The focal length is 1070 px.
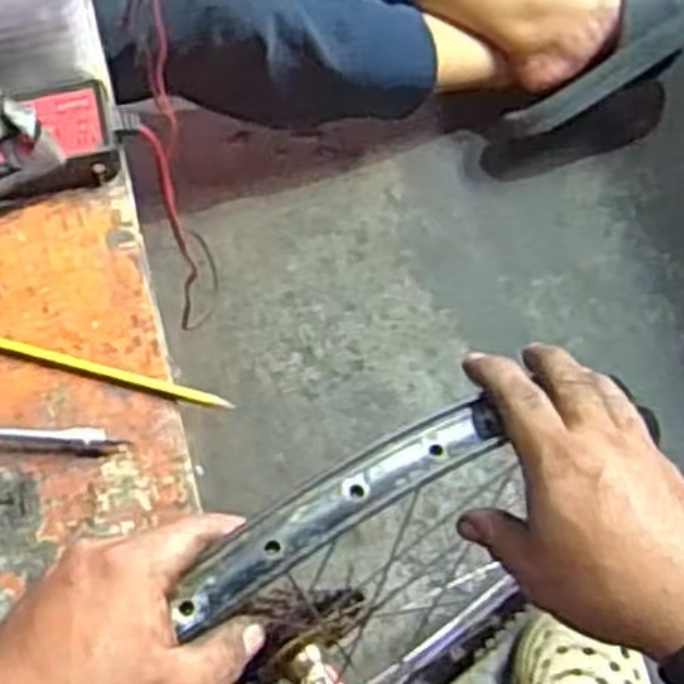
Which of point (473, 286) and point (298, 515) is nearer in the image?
point (298, 515)

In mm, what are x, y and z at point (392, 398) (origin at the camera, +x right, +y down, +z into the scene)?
(53, 60, 1123)

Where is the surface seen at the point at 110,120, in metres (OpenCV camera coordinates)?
(-0.141, -0.134, 0.650)

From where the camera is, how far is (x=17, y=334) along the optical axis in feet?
2.01

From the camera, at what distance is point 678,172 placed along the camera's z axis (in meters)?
1.30

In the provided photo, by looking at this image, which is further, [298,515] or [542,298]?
[542,298]

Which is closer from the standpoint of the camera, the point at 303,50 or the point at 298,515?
the point at 298,515

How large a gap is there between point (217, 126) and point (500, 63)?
1.028 ft

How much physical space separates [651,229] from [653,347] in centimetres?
16.6

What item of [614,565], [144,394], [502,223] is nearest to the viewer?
[614,565]

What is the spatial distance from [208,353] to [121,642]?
710 millimetres

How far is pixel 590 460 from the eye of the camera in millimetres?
497

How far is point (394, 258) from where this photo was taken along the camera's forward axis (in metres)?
1.21

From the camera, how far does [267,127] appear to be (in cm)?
122.5

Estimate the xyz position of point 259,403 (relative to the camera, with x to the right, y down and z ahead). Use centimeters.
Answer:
(-8.6, 6.4, 111.2)

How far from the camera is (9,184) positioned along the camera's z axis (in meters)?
0.63

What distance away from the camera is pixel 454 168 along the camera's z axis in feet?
4.09

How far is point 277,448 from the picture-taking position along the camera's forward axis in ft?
3.58

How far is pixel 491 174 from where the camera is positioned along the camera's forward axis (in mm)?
1250

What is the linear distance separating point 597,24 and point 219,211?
44.2 centimetres

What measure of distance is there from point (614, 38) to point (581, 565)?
31.67 inches

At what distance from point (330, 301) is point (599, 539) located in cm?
73.4

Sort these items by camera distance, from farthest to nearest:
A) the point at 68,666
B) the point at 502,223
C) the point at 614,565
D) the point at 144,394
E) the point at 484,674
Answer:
1. the point at 502,223
2. the point at 484,674
3. the point at 144,394
4. the point at 614,565
5. the point at 68,666
